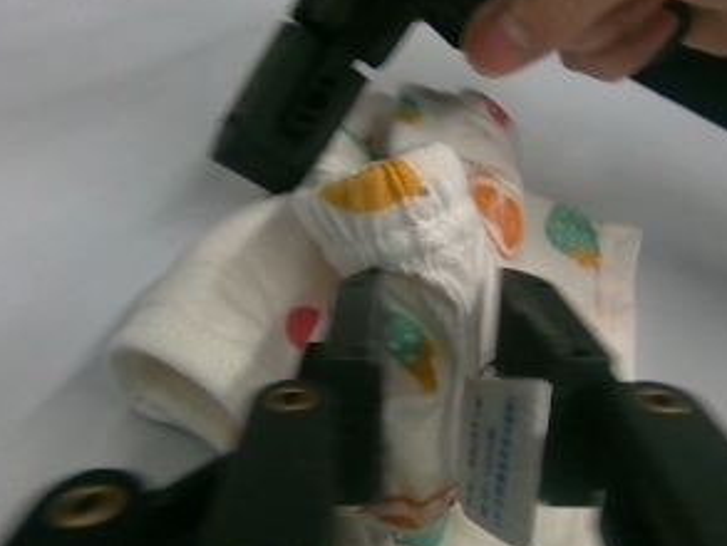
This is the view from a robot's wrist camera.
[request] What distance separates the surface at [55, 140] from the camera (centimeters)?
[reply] 16.7 cm.
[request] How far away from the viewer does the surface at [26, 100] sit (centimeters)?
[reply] 17.5 cm.
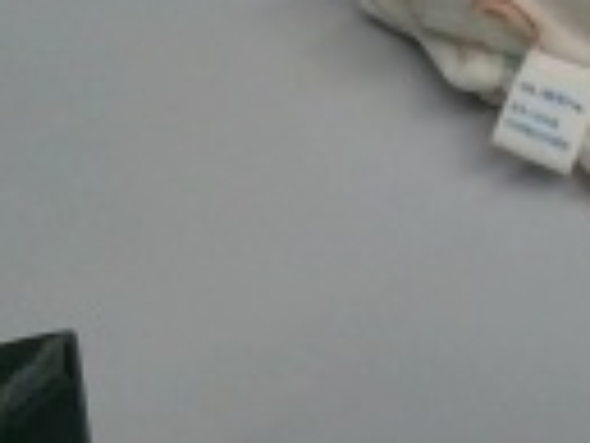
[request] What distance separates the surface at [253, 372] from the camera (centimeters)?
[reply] 19.9 cm.
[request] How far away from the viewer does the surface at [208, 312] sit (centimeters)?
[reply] 21.1 cm.
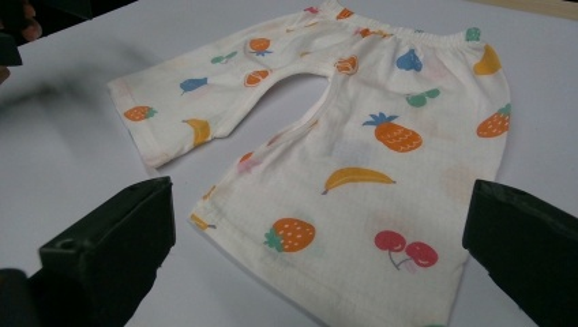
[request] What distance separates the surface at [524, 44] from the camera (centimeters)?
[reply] 27.4 cm.
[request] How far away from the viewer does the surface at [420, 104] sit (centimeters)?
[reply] 23.6 cm.
